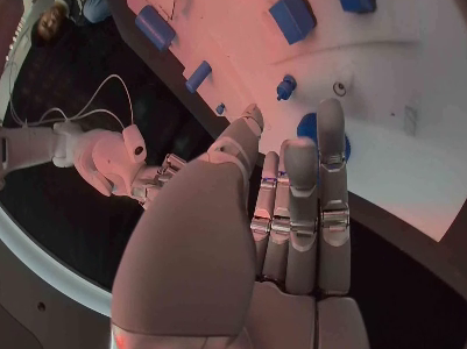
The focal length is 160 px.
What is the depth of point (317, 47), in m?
0.080
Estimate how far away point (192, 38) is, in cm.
17.6
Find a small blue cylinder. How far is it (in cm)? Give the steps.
Location: (204, 70)
Opposite edges: (189, 89), (208, 64)
Size in the image = sqrt((208 - 189)**2 + (89 - 64)**2) = 31 px
Physical size ~ 3.7 cm
Depth = focal length * physical size / size in the image = 160 * 3.7 / 31 = 19.1 cm
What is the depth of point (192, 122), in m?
0.980
